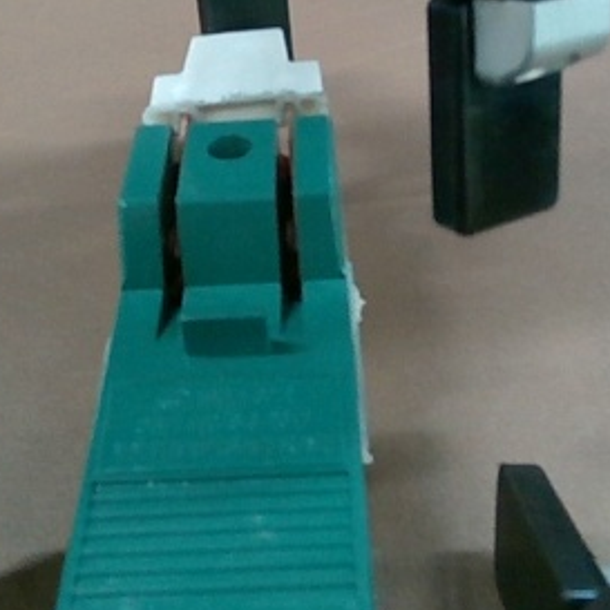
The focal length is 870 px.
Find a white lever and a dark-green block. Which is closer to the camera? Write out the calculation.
White lever: pixel (237, 77), depth: about 18.7 cm
Dark-green block: pixel (224, 470), depth: about 12.7 cm
Comparison: 12.7 < 18.7
Closer: dark-green block
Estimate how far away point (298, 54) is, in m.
0.298
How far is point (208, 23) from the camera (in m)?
0.209
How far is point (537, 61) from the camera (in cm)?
12.8
